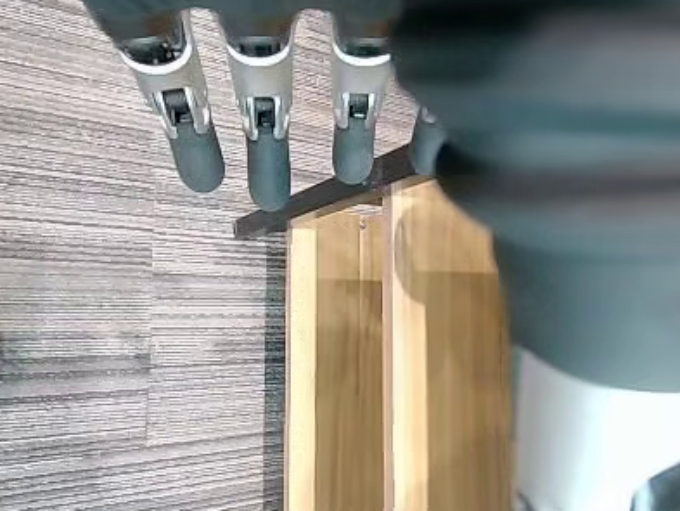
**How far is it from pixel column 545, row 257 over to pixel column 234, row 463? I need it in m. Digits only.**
0.595

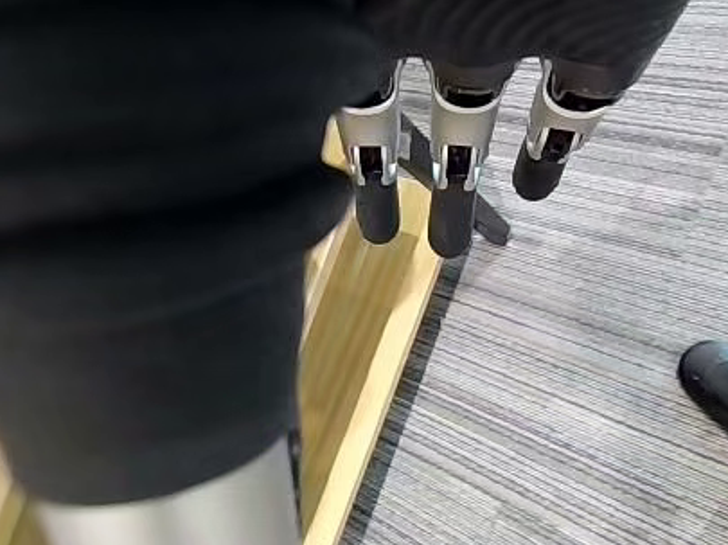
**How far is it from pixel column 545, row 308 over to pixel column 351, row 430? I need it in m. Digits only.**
0.245

